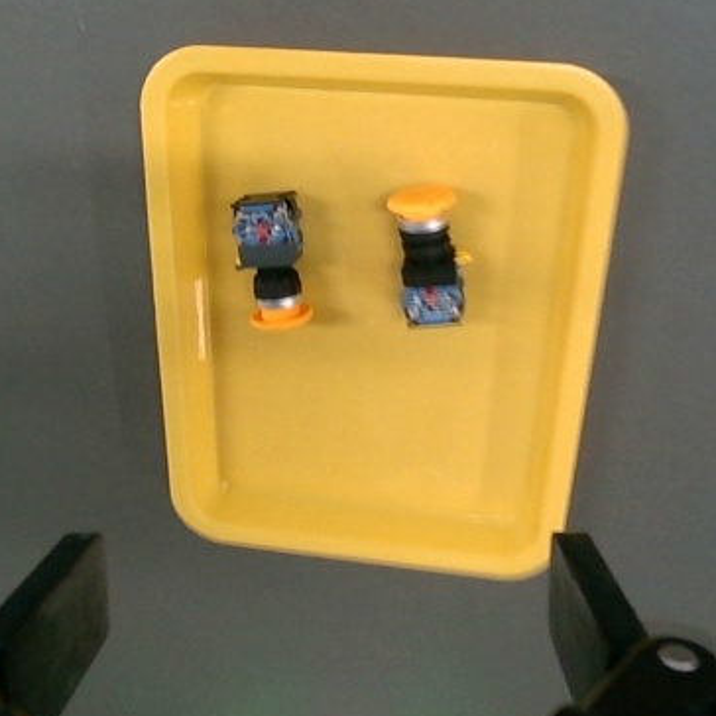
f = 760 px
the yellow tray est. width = 27 centimetres
